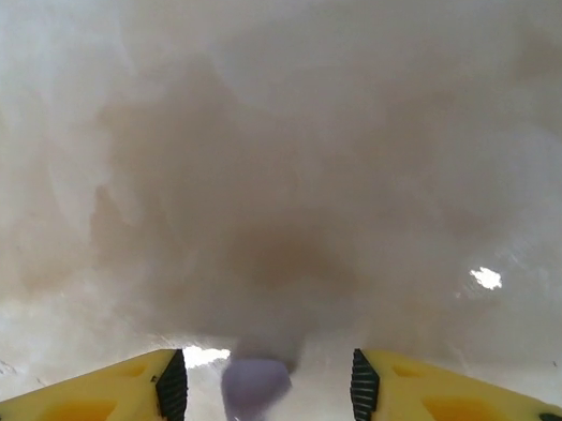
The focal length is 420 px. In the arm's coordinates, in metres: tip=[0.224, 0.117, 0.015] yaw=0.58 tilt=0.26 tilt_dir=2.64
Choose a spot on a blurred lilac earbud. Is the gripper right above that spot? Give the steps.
Blurred lilac earbud: pixel (255, 389)
Where the gripper would land: (274, 348)
Error right in the picture ≈ -0.004 m
Error up in the picture ≈ -0.007 m
Picture right, in the arm's axes = (cos(yaw), sin(yaw)) = (cos(0.58), sin(0.58)) = (0.836, 0.548)
Picture up, in the arm's axes = (-sin(yaw), cos(yaw)) = (-0.548, 0.836)
Move = error right × picture right + error up × picture up = -0.004 × (0.836, 0.548) + (-0.007) × (-0.548, 0.836) = (0.000, -0.008) m
New position = tip + move = (0.224, 0.117) + (0.000, -0.008) = (0.224, 0.109) m
Distance to move = √(0.000² + (-0.008)²) = 0.008 m
Lined up (within 0.02 m)? 0.008 < 0.02, so yes
